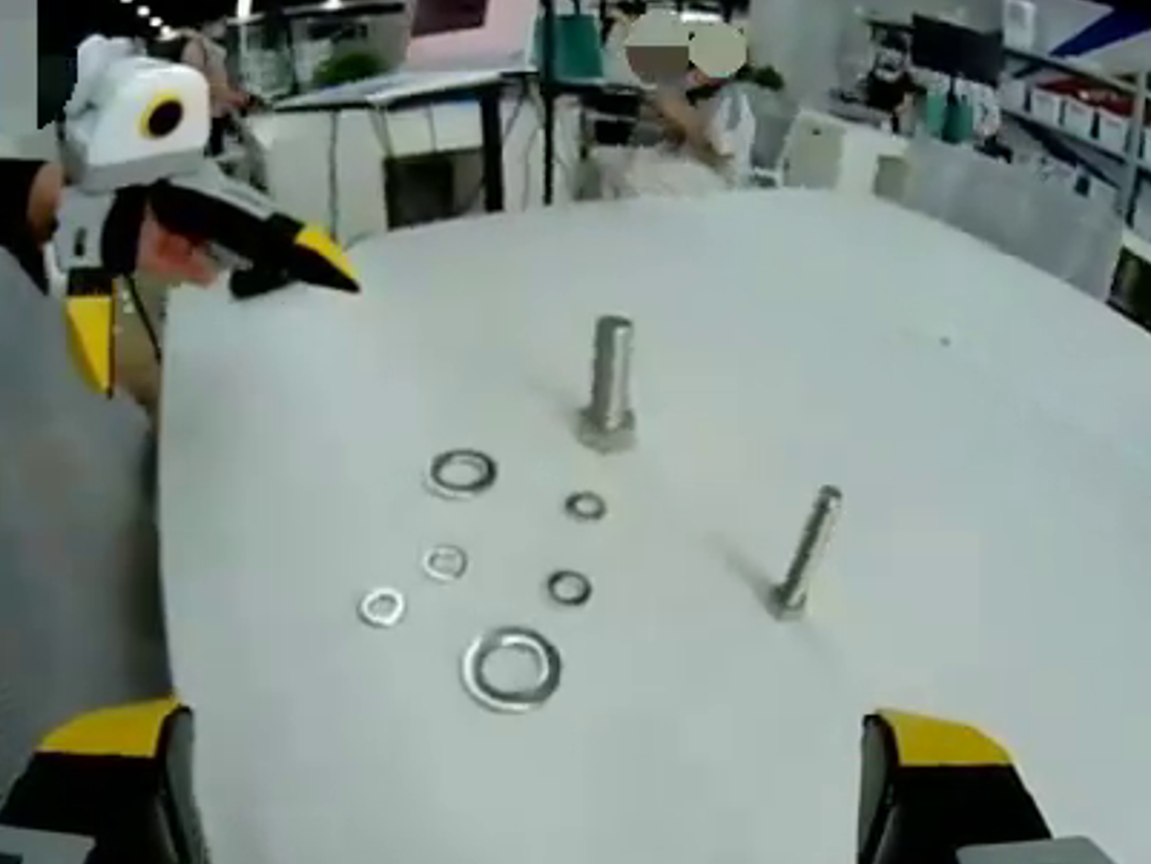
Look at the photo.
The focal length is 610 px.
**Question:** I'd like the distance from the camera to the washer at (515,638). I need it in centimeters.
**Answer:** 23.1 centimeters from the camera.

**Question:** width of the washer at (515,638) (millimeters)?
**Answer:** It measures about 37 millimeters.

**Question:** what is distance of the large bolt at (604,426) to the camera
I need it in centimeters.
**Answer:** About 31.2 centimeters from the camera.

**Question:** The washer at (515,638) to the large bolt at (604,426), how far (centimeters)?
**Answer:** Roughly 12.8 centimeters.

